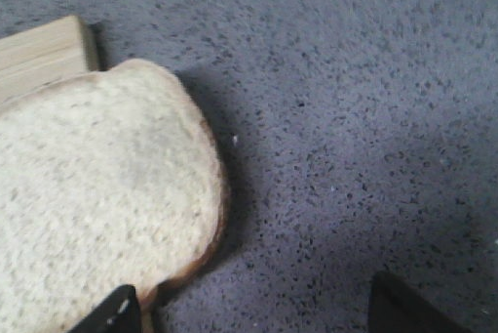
Is the cutting board near 0,70 to the gripper's left or to its right?
1) right 2) left
2
The cutting board near 0,70: how far in front of the fingers, along the direction the hand points?
1) 66.3 centimeters 2) 24.9 centimeters 3) 15.2 centimeters 4) 40.6 centimeters
3
